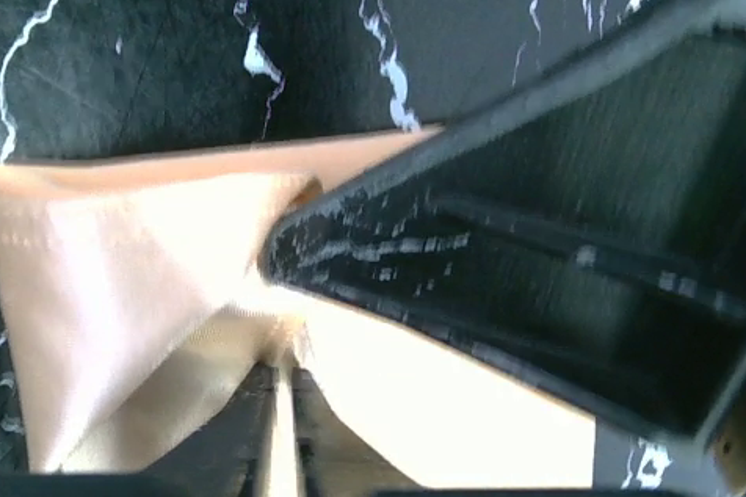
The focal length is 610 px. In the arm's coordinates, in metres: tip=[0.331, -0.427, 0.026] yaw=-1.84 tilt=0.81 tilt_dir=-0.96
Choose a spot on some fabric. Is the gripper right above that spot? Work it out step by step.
Fabric: pixel (141, 312)
Going straight down, the gripper lands at: (263, 369)
Offset right in the picture ≈ -0.037 m
Offset up in the picture ≈ 0.025 m
Picture right, in the arm's axes = (cos(yaw), sin(yaw)) = (cos(-1.84), sin(-1.84)) = (-0.266, -0.964)
Picture up, in the arm's axes = (-sin(yaw), cos(yaw)) = (0.964, -0.266)
Move = offset right · picture right + offset up · picture up = -0.037 · (-0.266, -0.964) + 0.025 · (0.964, -0.266) = (0.034, 0.029) m
New position = tip + move = (0.331, -0.427) + (0.034, 0.029) = (0.365, -0.398) m
Distance to move = √(0.034² + 0.029²) = 0.045 m
Lined up (within 0.02 m)? 0.045 ≥ 0.02, so no
